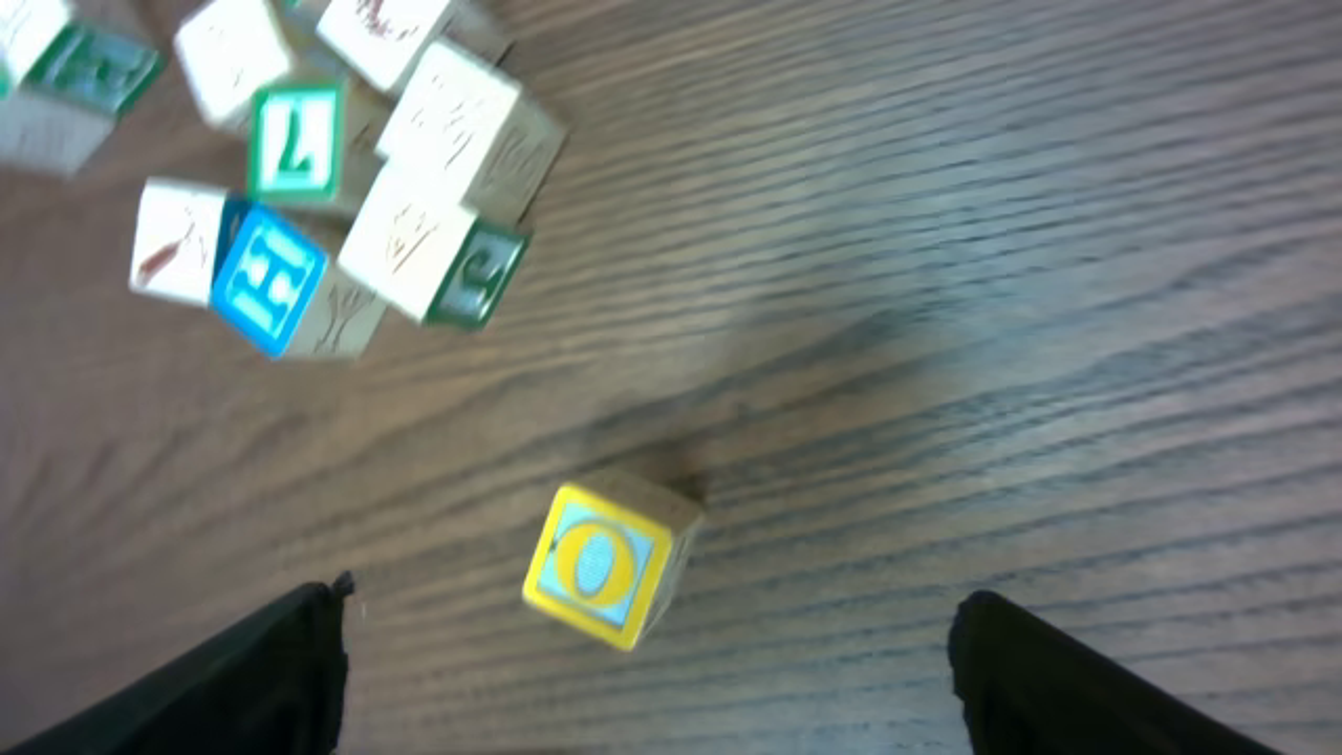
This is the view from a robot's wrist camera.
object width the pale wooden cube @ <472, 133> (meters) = 0.04
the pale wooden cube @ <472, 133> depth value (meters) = 0.16
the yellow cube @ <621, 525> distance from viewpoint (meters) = 0.15
